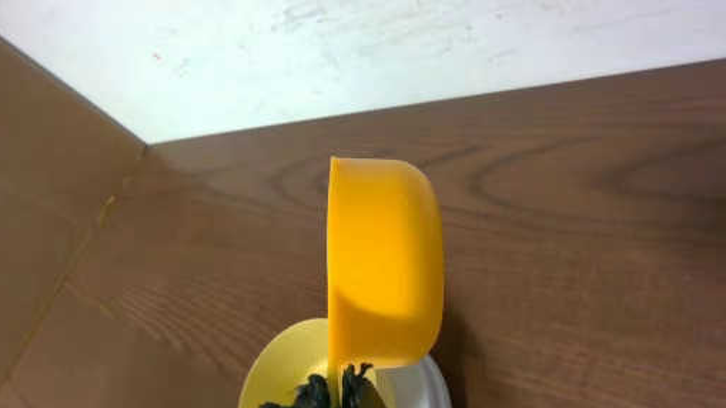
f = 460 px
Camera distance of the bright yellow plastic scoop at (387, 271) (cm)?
10 cm

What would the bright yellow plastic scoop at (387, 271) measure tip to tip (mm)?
50 mm

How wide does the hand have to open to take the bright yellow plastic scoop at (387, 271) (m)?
0.03 m

